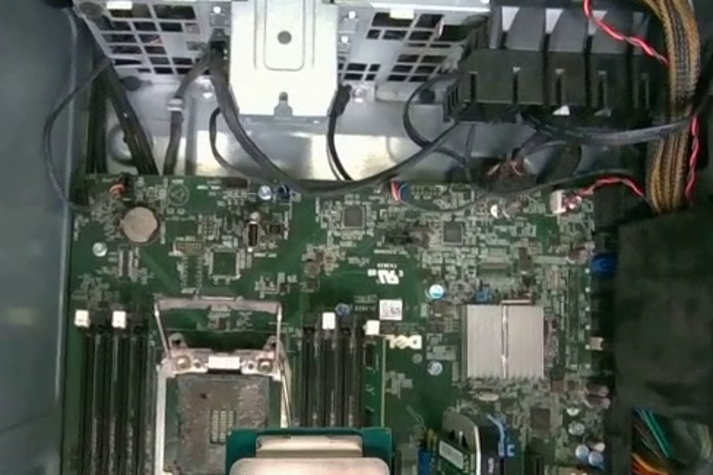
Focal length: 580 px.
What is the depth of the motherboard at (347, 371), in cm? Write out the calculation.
Physical size ≈ 30.5 cm
Opposite edges: (66, 367), (597, 376)
Apparent size = √((597 - 66)² + (376 - 367)²) = 531 px
Depth = focal length × physical size / apparent size = 580 × 30.5 / 531 = 33.3 cm
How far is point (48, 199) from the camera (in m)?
0.30
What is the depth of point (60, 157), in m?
0.32
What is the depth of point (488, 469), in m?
0.26
